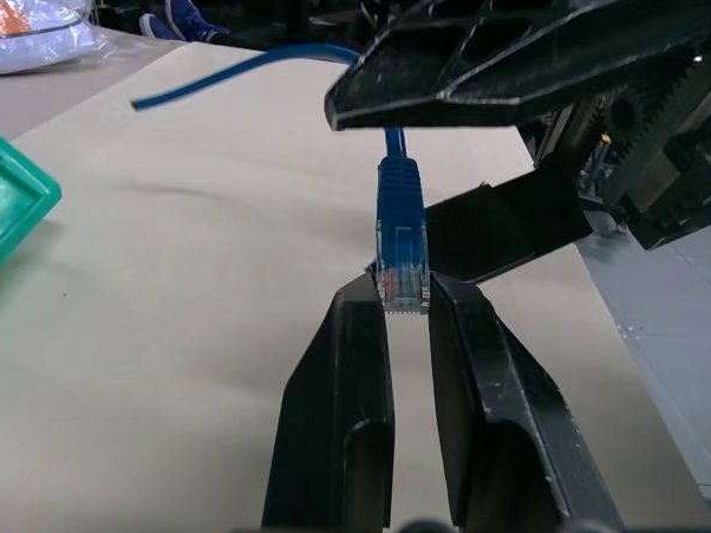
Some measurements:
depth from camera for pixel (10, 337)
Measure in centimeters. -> Approx. 18.1 centimeters
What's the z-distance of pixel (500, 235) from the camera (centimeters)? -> Approx. 13.3 centimeters
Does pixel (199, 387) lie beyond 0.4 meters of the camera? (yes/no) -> No
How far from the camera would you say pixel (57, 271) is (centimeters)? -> Approx. 21.0 centimeters
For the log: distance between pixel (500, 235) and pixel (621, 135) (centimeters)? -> Approx. 4.0 centimeters
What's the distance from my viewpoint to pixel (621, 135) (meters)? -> Approx. 0.104 meters
